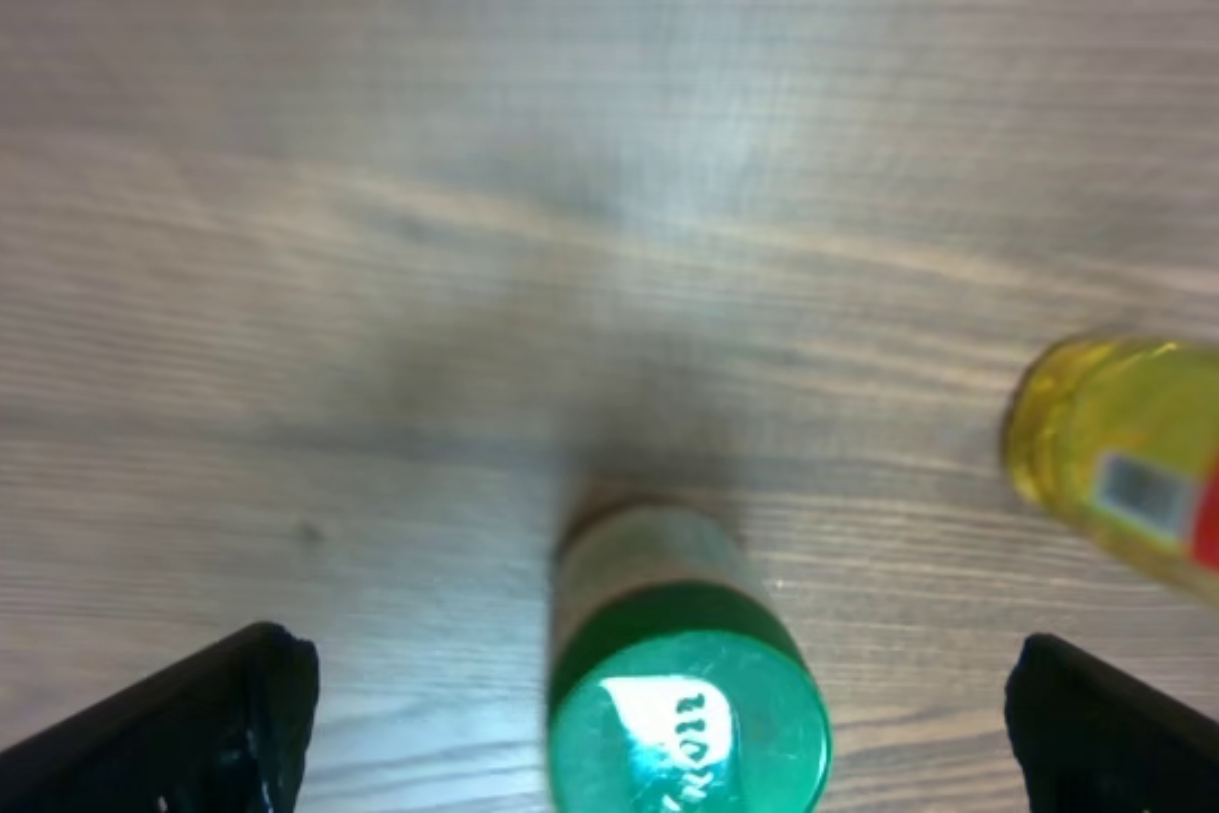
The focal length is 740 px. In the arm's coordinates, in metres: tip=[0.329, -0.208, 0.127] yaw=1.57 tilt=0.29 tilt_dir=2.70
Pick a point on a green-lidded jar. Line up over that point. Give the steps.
Green-lidded jar: at (685, 703)
Where the gripper would land: (593, 430)
Offset right in the picture ≈ 0.014 m
Offset up in the picture ≈ -0.039 m
Picture right, in the arm's axes = (cos(yaw), sin(yaw)) = (cos(1.57), sin(1.57)) = (0.001, 1.000)
Picture up, in the arm's axes = (-sin(yaw), cos(yaw)) = (-1.000, 0.001)
Move = offset right × picture right + offset up × picture up = 0.014 × (0.001, 1.000) + (-0.039) × (-1.000, 0.001) = (0.039, 0.014) m
Goal = tip + move = (0.329, -0.208) + (0.039, 0.014) = (0.368, -0.194) m
Distance to move = √(0.039² + 0.014²) = 0.041 m
Already lined up (within 0.02 m)? 0.041 ≥ 0.02, so no
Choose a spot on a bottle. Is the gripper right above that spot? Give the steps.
Bottle: at (1181, 448)
Where the gripper would land: (593, 430)
Offset right in the picture ≈ 0.147 m
Offset up in the picture ≈ 0.007 m (measured parallel to the ground, though from here the point appears below the landing spot)
Picture right, in the arm's axes = (cos(yaw), sin(yaw)) = (cos(1.57), sin(1.57)) = (0.001, 1.000)
Picture up, in the arm's axes = (-sin(yaw), cos(yaw)) = (-1.000, 0.001)
Move = offset right × picture right + offset up × picture up = 0.147 × (0.001, 1.000) + 0.007 × (-1.000, 0.001) = (-0.007, 0.147) m
Goal = tip + move = (0.329, -0.208) + (-0.007, 0.147) = (0.322, -0.061) m
Distance to move = √((-0.007)² + 0.147²) = 0.147 m
Lined up (within 0.02 m)? 0.147 ≥ 0.02, so no
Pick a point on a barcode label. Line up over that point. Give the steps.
Barcode label: at (1141, 493)
Where the gripper would land: (593, 430)
Offset right in the picture ≈ 0.142 m
Offset up in the picture ≈ -0.007 m
Picture right, in the arm's axes = (cos(yaw), sin(yaw)) = (cos(1.57), sin(1.57)) = (0.001, 1.000)
Picture up, in the arm's axes = (-sin(yaw), cos(yaw)) = (-1.000, 0.001)
Move = offset right × picture right + offset up × picture up = 0.142 × (0.001, 1.000) + (-0.007) × (-1.000, 0.001) = (0.007, 0.142) m
Goal = tip + move = (0.329, -0.208) + (0.007, 0.142) = (0.336, -0.066) m
Distance to move = √(0.007² + 0.142²) = 0.142 m
Already lined up (within 0.02 m)? 0.142 ≥ 0.02, so no
